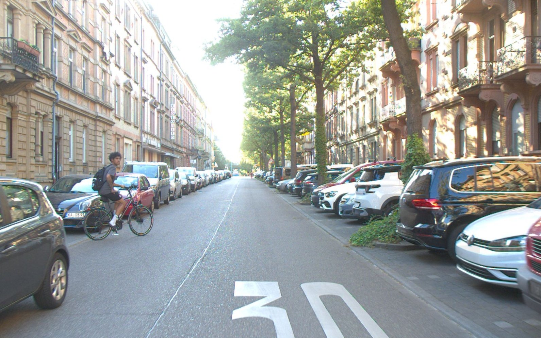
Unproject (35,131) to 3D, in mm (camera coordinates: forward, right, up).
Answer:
(23921, -10224, 1555)

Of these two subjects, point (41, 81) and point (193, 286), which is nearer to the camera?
point (193, 286)

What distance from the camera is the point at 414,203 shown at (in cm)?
948

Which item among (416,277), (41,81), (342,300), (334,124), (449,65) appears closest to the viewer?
(342,300)

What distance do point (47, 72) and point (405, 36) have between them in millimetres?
18903

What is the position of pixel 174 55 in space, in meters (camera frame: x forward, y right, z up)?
(73.59, -12.86, 14.50)

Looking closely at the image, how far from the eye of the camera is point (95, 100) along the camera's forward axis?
3377 centimetres

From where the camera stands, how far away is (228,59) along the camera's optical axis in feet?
79.2

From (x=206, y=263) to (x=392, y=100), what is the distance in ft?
106

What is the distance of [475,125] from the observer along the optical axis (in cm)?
2529

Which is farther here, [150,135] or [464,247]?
[150,135]

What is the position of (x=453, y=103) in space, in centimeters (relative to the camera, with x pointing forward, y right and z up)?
(2763, 921, 313)

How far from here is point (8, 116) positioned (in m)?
22.1

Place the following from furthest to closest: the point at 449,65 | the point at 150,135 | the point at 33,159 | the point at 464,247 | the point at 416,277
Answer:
1. the point at 150,135
2. the point at 449,65
3. the point at 33,159
4. the point at 416,277
5. the point at 464,247

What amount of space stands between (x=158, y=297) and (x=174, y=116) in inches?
2422

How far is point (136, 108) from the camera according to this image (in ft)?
155

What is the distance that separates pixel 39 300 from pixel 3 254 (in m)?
1.21

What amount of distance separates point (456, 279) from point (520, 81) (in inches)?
604

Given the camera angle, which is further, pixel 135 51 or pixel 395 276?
pixel 135 51

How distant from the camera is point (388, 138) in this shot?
133 feet

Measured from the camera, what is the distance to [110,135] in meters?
37.2

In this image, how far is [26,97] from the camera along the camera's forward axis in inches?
915

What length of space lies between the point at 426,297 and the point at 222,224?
982 cm
